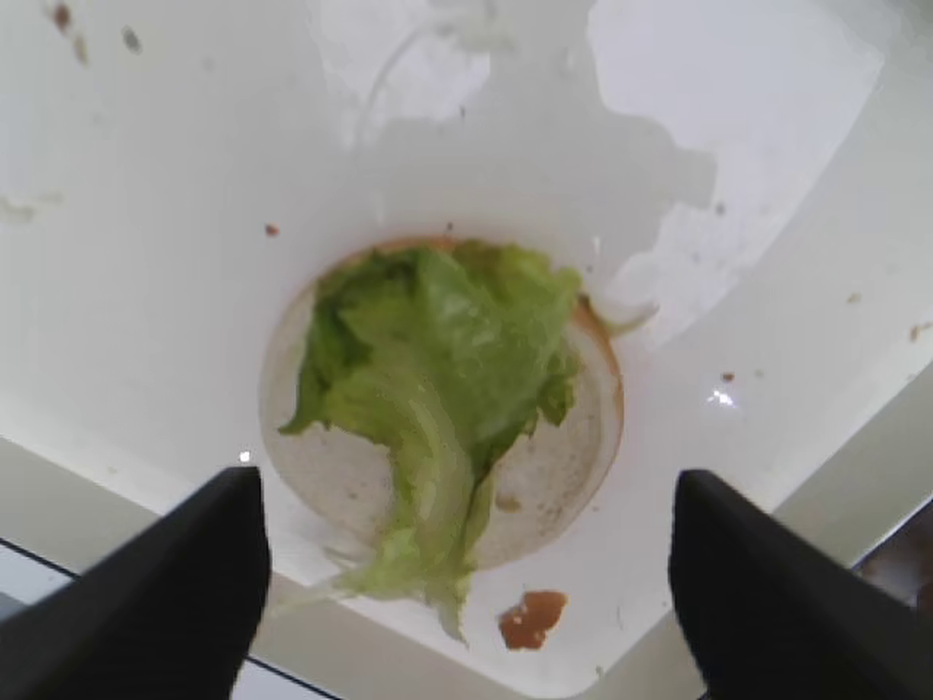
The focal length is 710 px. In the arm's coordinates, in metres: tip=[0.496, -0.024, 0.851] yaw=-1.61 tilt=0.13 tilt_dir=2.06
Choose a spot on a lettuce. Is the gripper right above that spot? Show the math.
Lettuce: at (439, 358)
Where the gripper would land: (487, 412)
Offset right in the picture: about -0.011 m
Offset up in the picture: about 0.013 m
Picture right, in the arm's axes = (cos(yaw), sin(yaw)) = (cos(-1.61), sin(-1.61)) = (-0.039, -0.999)
Picture up, in the arm's axes = (-sin(yaw), cos(yaw)) = (0.999, -0.039)
Move = offset right * picture right + offset up * picture up = -0.011 * (-0.039, -0.999) + 0.013 * (0.999, -0.039) = (0.013, 0.010) m
New position = tip + move = (0.496, -0.024) + (0.013, 0.010) = (0.509, -0.014) m
Length of the move = sqrt(0.013^2 + 0.010^2) = 0.016 m
Lined up (within 0.02 m)? 0.016 < 0.02, so yes
